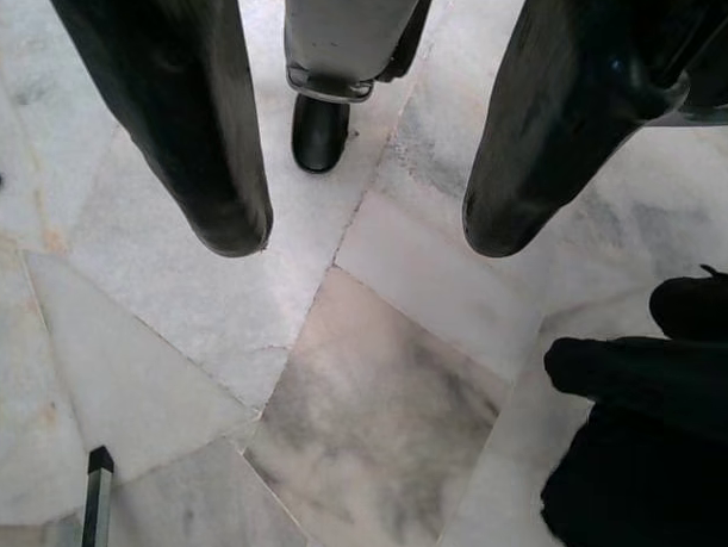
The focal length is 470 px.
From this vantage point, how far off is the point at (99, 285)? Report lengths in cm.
About 61.2 centimeters from the camera.

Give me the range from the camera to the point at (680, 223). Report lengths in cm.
66.3 centimeters or so.

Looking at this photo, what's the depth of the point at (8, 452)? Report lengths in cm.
61.3 centimeters, roughly.

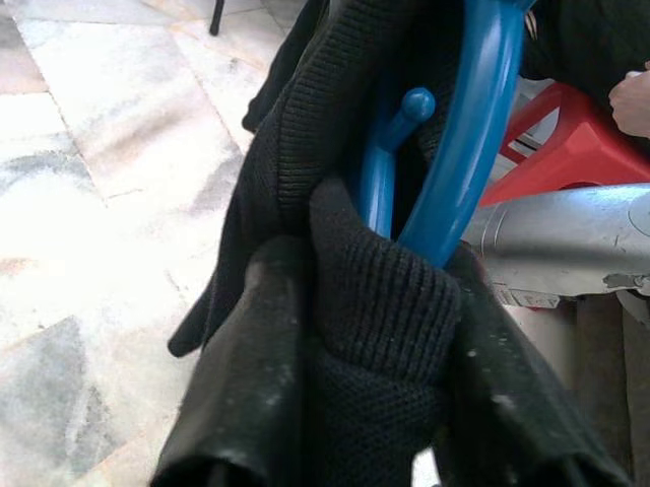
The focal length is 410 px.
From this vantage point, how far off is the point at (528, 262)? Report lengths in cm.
About 33.5 centimeters from the camera.

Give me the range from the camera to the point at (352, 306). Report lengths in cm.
6.1 centimeters or so.

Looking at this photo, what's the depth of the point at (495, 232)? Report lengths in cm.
35.9 centimeters, roughly.

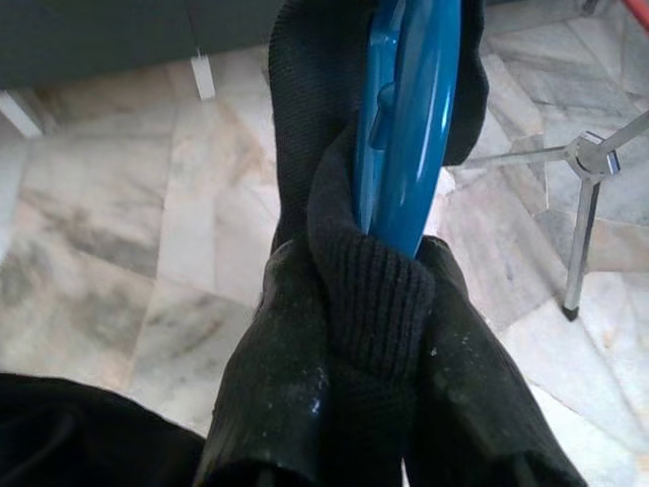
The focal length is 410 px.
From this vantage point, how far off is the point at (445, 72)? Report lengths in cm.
About 6.2 centimeters from the camera.

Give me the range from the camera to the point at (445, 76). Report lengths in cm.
6.2 centimeters or so.

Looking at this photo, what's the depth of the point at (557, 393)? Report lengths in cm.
78.2 centimeters, roughly.

